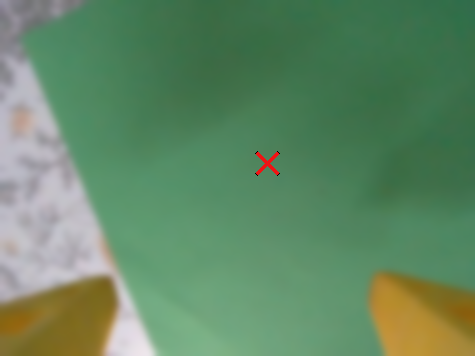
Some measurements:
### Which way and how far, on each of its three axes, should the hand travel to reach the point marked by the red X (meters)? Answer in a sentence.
The three-part move needed to put the fingertips on the point marked by the red X is 0.011 m right, 0.025 m up and 0.044 m forward.

